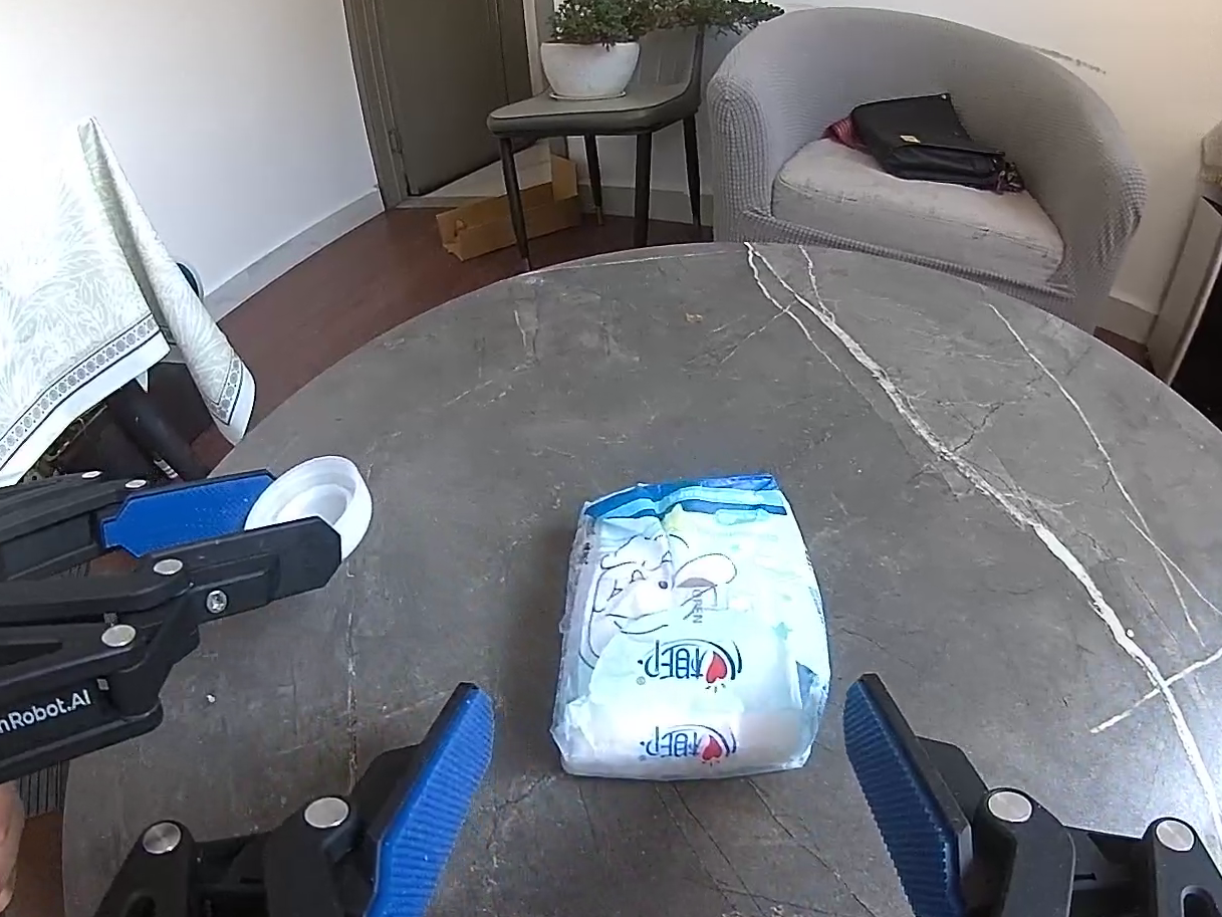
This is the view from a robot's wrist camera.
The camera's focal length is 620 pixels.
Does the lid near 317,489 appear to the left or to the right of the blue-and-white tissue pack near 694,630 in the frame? Left
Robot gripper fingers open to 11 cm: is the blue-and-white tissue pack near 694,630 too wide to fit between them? No
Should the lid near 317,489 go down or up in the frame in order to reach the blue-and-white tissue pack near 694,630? Down
